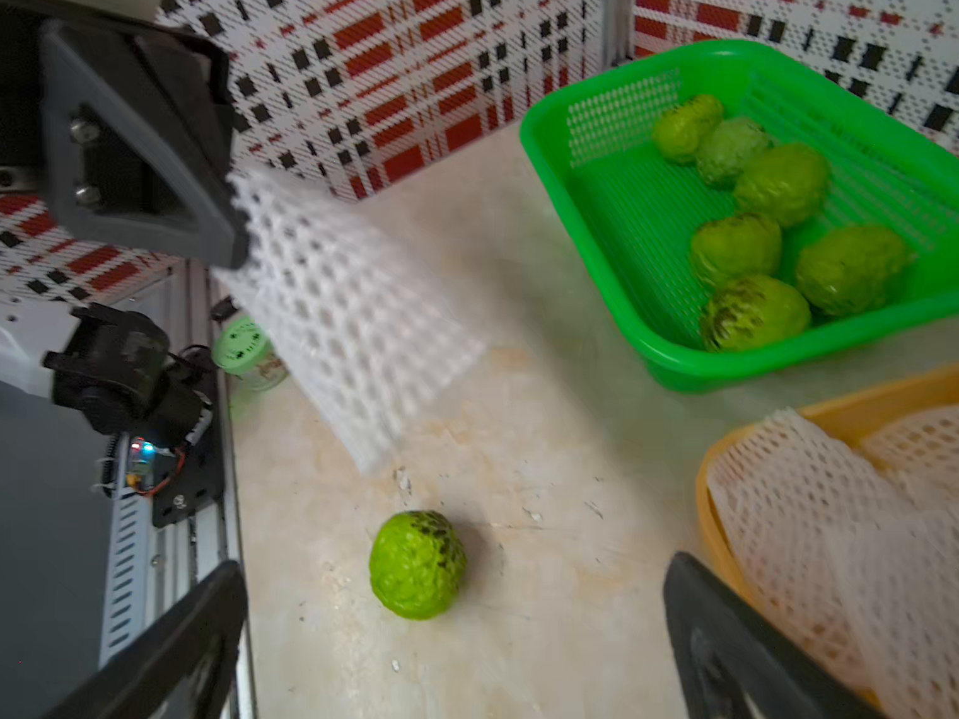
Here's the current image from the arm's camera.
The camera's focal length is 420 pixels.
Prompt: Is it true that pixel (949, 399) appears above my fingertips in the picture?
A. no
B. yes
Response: B

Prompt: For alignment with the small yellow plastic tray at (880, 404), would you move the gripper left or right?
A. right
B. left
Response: A

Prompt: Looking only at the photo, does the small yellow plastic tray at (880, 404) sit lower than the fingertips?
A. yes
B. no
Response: B

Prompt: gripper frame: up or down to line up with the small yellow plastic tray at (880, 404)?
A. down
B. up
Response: A

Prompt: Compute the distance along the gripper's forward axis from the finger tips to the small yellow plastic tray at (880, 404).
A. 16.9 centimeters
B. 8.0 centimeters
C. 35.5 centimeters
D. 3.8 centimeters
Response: A

